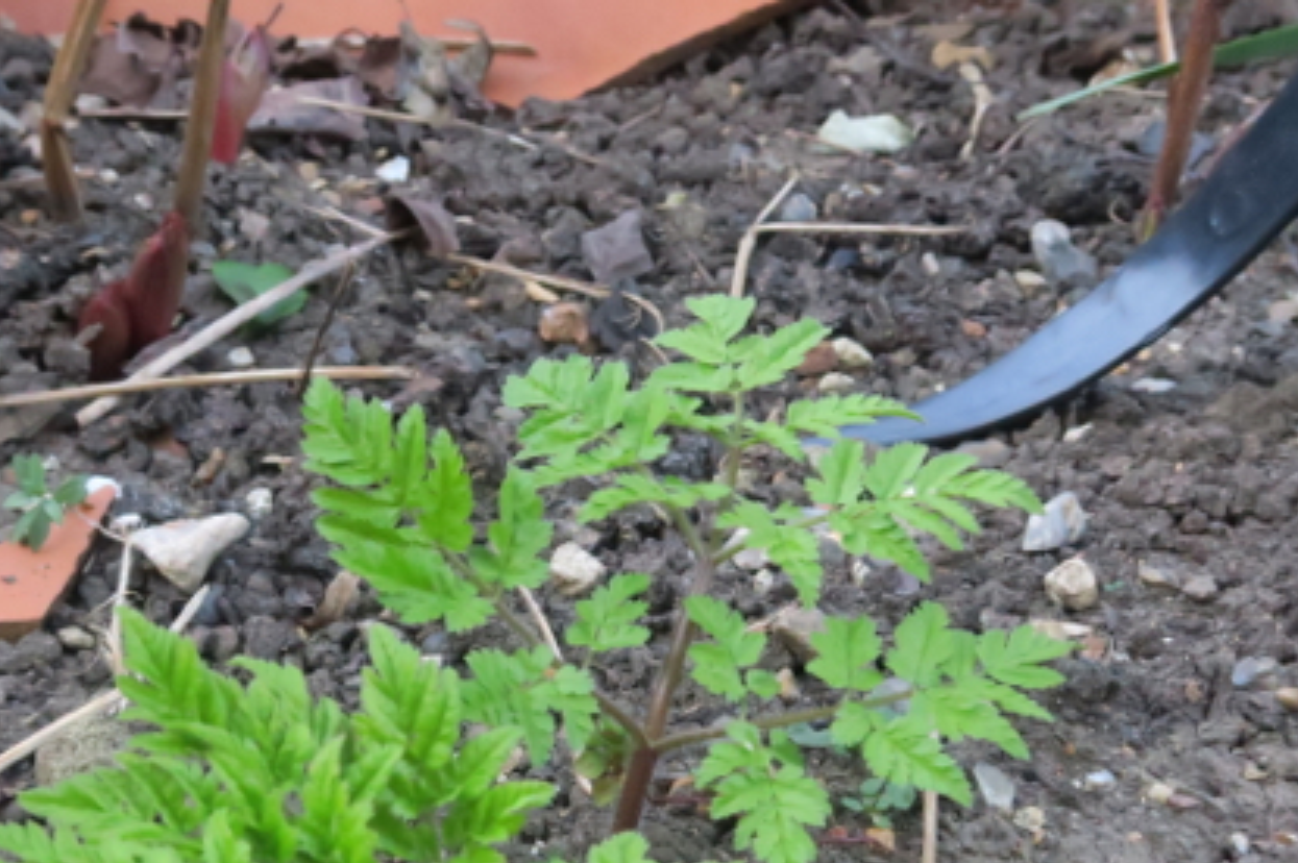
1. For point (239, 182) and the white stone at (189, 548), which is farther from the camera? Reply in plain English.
Checking point (239, 182) against the white stone at (189, 548), the farther from the camera turns out to be point (239, 182).
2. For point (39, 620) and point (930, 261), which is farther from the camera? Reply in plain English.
Checking point (39, 620) against point (930, 261), the farther from the camera turns out to be point (930, 261).
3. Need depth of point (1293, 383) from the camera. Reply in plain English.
The range from the camera to point (1293, 383) is 21.3 inches.
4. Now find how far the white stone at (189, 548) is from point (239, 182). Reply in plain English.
The direct distance between point (239, 182) and the white stone at (189, 548) works out to 6.3 inches.
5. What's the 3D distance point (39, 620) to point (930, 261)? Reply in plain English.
In the real scene, point (39, 620) and point (930, 261) are separated by 9.6 inches, point to point.
